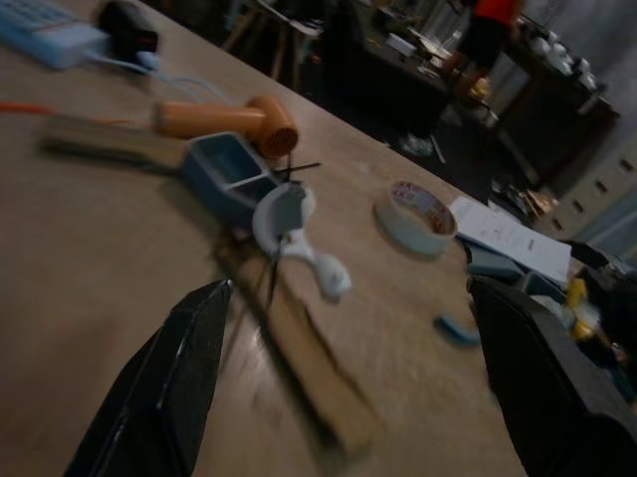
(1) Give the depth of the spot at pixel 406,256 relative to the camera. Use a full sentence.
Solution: The spot at pixel 406,256 lies at roughly 0.43 m from the camera.
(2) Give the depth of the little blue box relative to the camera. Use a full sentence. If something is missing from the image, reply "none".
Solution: The estimated depth of the little blue box from the camera is 0.38 m.
